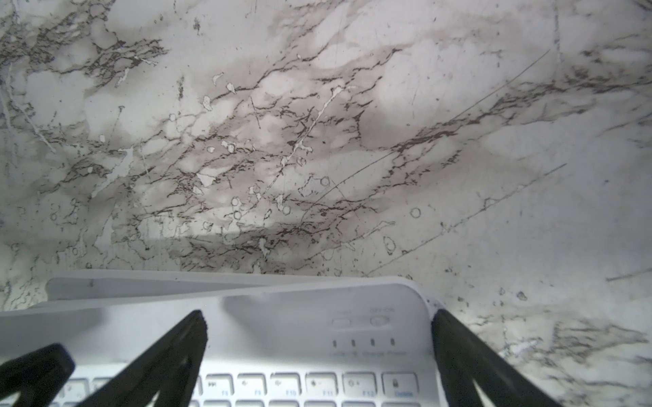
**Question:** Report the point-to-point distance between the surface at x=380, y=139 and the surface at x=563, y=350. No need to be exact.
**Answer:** About 14 cm

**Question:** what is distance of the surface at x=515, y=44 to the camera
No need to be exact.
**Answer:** About 12 cm

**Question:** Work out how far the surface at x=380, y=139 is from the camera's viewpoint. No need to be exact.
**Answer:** About 14 cm

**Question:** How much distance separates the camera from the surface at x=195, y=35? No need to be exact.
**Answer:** About 16 cm

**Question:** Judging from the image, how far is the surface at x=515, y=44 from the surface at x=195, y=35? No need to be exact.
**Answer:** About 20 cm

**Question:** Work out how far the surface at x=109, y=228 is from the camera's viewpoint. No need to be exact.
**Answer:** About 17 cm

